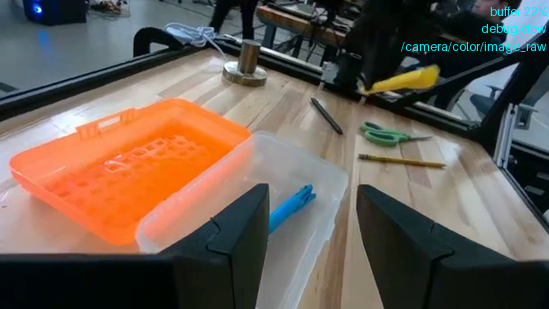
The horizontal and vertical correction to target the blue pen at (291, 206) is 11 mm left and 112 mm down.
